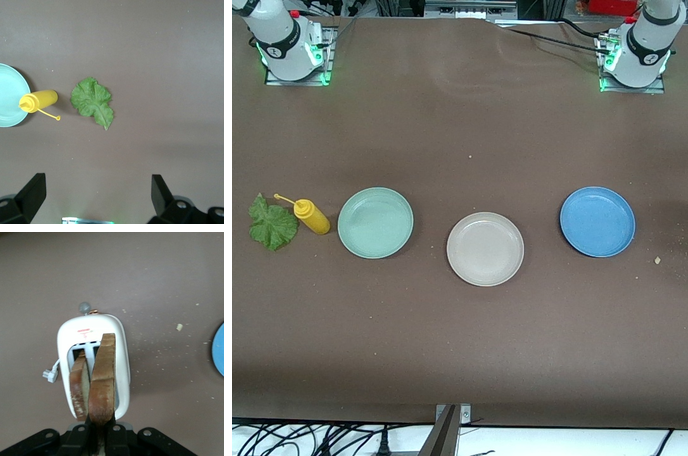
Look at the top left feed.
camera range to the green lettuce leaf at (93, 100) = 55 cm
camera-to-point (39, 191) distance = 14 cm
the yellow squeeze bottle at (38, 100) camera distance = 45 cm
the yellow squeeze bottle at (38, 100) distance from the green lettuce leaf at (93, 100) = 17 cm
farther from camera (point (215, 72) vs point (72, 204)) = Point (72, 204)
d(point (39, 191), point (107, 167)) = 49 cm
